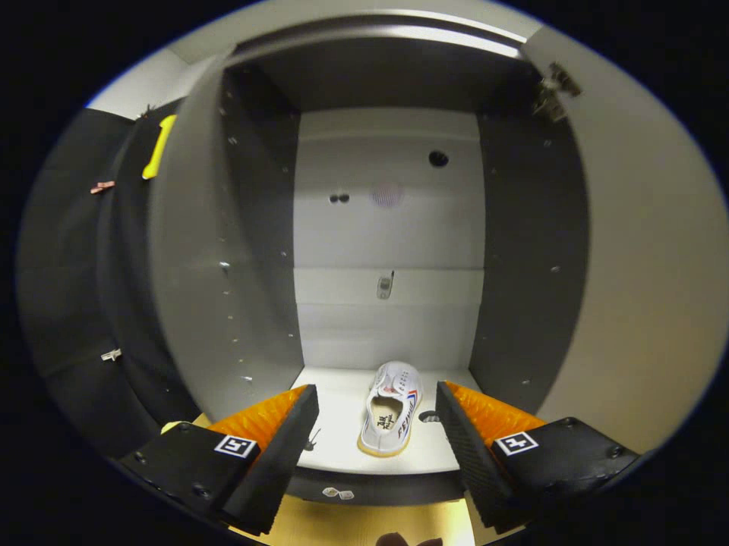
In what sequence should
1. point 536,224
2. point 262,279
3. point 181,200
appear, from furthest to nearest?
point 262,279 → point 536,224 → point 181,200

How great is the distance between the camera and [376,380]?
1.168ft

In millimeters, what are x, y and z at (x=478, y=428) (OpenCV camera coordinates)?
(50, 79, 81)

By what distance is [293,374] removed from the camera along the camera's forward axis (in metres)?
0.411

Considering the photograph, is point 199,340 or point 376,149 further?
point 376,149

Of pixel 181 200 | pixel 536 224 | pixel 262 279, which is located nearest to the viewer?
pixel 181 200

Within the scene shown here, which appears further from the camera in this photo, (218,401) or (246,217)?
(246,217)

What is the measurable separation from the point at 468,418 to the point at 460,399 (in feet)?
0.069

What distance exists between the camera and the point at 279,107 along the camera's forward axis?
31.8 centimetres

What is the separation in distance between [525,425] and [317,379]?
41.9 centimetres

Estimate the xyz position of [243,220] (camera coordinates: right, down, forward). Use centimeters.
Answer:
(-15.0, -7.6, 27.7)

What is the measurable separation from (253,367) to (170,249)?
0.204m

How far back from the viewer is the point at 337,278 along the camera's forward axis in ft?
1.460

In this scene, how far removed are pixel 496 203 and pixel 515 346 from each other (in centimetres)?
25.9

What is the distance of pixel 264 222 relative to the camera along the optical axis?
1.094 feet

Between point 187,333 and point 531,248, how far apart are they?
391mm

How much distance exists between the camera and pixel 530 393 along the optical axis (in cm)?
21.9

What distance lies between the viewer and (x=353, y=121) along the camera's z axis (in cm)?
40.1

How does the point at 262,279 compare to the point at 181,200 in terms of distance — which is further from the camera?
the point at 262,279

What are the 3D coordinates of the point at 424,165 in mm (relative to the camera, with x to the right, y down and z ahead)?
(104, -223, 401)

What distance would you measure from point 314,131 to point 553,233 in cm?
45.3

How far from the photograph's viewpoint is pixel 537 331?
0.777 feet

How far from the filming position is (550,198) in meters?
0.209
